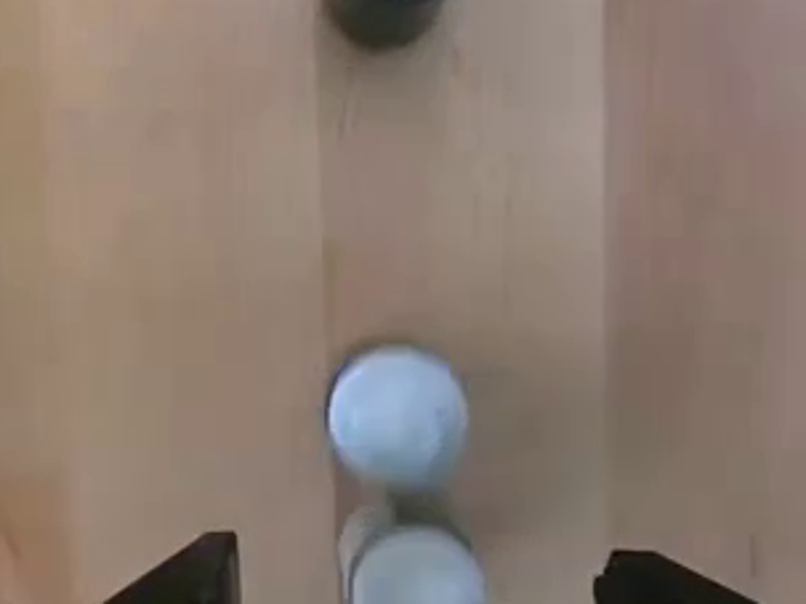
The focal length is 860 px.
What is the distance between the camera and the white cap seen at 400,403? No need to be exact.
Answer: 111mm.
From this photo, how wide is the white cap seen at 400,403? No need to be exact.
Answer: 18mm.
